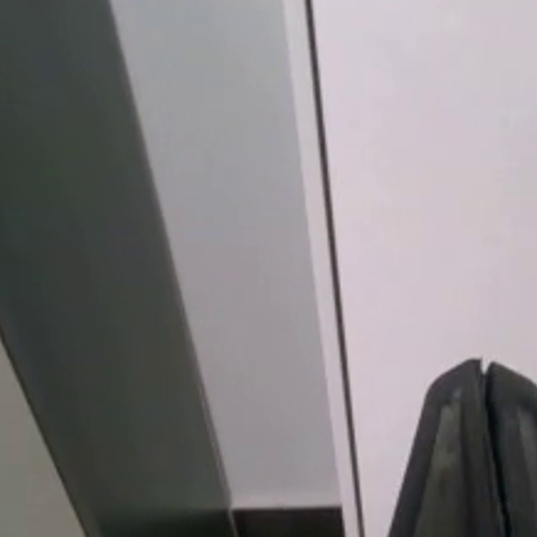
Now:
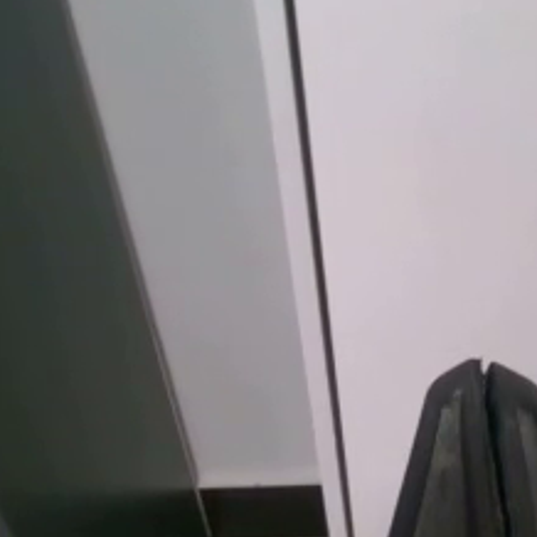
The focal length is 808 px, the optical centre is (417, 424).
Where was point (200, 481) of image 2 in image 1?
[232, 503]
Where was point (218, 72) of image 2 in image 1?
[258, 188]
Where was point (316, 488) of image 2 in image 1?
[331, 507]
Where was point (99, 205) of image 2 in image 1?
[162, 289]
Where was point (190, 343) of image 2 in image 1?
[229, 392]
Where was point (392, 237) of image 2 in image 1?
[395, 354]
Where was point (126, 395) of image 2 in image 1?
[181, 438]
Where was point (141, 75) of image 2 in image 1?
[198, 189]
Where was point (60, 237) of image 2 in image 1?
[137, 322]
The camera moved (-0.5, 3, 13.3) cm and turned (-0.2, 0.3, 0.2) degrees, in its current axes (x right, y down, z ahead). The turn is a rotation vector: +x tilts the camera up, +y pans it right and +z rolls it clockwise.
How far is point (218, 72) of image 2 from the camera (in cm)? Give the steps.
In image 1: (258, 188)
Lens distortion: small
Corrected for the turn = (258, 188) rotated by (0.2, -0.3, -0.2) degrees = (253, 185)
Shift in y = 185 - 72 = 113 px
Pixels from centre = 185 - 424 = -239 px
Depth = (focal length * move down - pixels from centre * move ahead) / shift = (808 * 3 - (-239) * 13.3) / 113 = (2424 - (-3178.7)) / 113 = 5602.7 / 113 = 49.6 cm
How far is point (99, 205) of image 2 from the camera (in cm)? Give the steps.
In image 1: (162, 289)
Lens distortion: small
Corrected for the turn = (162, 289) rotated by (0.2, -0.3, -0.2) degrees = (157, 287)
Shift in y = 287 - 205 = 82 px
Pixels from centre = 287 - 424 = -137 px
Depth = (focal length * move down - pixels from centre * move ahead) / shift = (808 * 3 - (-137) * 13.3) / 82 = (2424 - (-1822.1)) / 82 = 4246.1 / 82 = 51.8 cm
